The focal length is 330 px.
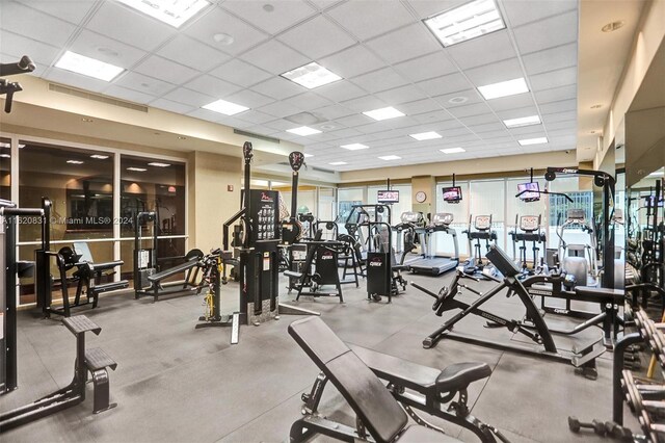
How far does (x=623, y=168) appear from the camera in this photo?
155 inches

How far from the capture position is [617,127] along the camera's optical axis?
4.14m

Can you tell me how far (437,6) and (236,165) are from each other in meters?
6.26

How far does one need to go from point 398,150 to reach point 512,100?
4.21 metres

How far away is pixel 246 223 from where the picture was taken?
455cm

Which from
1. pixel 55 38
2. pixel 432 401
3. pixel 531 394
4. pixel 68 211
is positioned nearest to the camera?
pixel 432 401

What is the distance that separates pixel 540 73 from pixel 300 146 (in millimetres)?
5615

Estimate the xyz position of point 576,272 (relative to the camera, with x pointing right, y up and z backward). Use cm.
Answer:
(478, -101, -641)

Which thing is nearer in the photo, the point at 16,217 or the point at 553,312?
the point at 16,217

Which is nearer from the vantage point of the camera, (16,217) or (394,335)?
(16,217)

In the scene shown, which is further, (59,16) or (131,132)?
(131,132)

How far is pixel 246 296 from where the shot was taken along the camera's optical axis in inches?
179

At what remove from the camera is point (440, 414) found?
209 centimetres

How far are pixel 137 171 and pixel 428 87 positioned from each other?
6165mm

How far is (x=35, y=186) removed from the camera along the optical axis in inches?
224

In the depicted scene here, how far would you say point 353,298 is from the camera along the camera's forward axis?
5.97 m

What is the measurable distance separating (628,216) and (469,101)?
278 cm

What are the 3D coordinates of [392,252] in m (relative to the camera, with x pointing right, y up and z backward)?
(1.21, -0.62, -6.62)

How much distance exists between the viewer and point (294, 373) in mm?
3113

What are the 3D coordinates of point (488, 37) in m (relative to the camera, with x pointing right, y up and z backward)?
(1.69, 1.98, -3.54)

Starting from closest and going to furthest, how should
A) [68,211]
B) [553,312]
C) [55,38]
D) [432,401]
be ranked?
[432,401] → [55,38] → [553,312] → [68,211]

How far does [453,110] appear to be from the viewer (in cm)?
595

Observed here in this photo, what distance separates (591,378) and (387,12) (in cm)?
392
